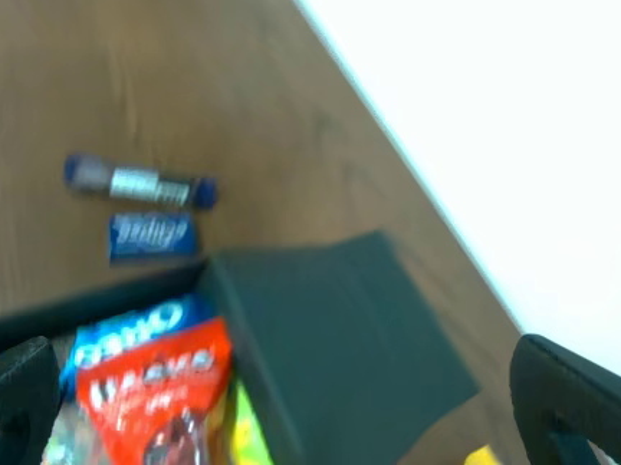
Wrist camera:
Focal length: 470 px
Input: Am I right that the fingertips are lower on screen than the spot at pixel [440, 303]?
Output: yes
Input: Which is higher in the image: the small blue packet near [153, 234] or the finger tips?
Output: the small blue packet near [153, 234]
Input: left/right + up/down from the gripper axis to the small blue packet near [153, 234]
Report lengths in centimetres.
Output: 11.7 centimetres left, then 13.3 centimetres down
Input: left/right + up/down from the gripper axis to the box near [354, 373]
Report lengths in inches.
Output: 2.6 inches right, then 9.1 inches down
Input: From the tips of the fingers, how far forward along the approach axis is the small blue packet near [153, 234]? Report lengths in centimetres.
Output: 30.7 centimetres
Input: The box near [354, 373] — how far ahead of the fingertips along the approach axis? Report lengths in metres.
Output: 0.234 metres
